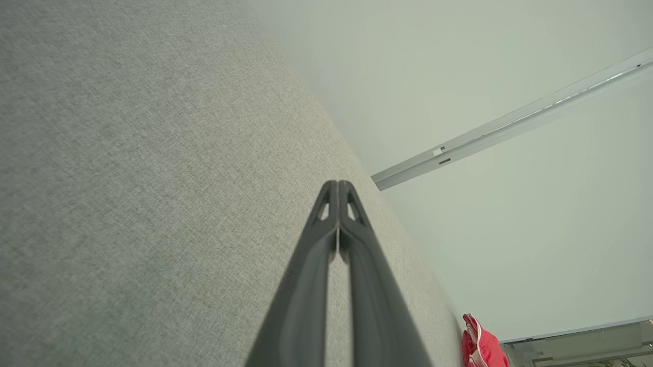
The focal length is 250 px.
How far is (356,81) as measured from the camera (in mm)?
684

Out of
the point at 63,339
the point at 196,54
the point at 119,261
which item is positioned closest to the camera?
the point at 63,339

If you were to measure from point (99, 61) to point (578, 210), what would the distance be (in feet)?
3.630

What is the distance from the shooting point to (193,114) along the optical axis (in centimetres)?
19.1

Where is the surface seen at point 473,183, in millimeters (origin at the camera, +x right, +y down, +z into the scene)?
(454, 32, 773)

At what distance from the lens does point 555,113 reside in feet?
2.034

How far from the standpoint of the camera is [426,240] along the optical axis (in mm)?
933

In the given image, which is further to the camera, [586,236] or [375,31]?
[586,236]

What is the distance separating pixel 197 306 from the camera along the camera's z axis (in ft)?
0.469

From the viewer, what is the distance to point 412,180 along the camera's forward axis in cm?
81.9

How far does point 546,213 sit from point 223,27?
99.6cm

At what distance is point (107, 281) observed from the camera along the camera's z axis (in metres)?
0.115

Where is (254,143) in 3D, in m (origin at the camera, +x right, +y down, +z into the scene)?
(-0.069, -0.027, 0.232)

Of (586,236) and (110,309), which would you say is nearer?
(110,309)

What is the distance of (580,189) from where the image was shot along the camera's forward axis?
2.312 ft

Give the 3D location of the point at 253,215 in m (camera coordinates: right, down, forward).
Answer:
(-0.060, 0.034, 0.199)

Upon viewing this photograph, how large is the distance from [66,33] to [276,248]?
199 mm

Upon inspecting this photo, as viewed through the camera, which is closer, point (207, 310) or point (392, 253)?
point (207, 310)

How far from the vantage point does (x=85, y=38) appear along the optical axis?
0.484 feet

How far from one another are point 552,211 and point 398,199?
475 mm

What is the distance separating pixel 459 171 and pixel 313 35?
1.907 ft

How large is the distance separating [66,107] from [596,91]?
92.5cm

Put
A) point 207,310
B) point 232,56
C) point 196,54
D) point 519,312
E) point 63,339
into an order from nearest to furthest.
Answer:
point 63,339
point 207,310
point 196,54
point 232,56
point 519,312
